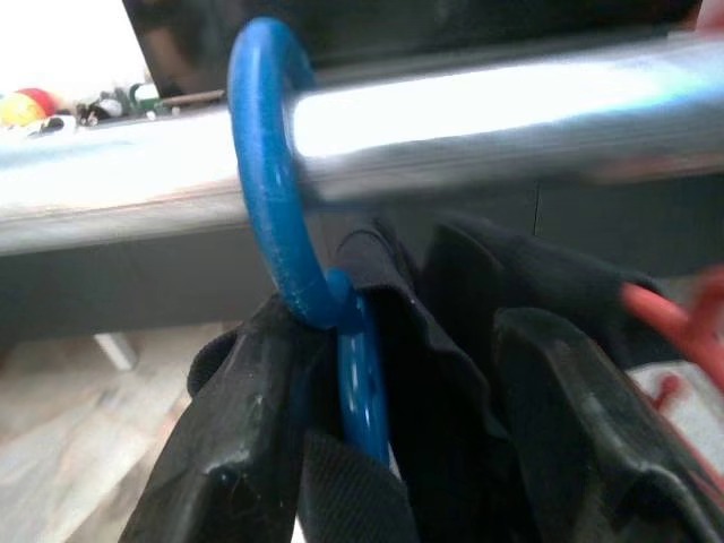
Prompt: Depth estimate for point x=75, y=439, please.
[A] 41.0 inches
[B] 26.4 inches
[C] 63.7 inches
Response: A

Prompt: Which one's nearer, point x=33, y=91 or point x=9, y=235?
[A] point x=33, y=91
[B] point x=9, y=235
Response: B

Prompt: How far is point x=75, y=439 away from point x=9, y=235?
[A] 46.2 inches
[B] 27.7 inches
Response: A

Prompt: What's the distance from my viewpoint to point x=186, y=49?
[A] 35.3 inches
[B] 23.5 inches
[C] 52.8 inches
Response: A

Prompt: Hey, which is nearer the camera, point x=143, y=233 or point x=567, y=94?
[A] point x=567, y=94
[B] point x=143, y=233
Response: A

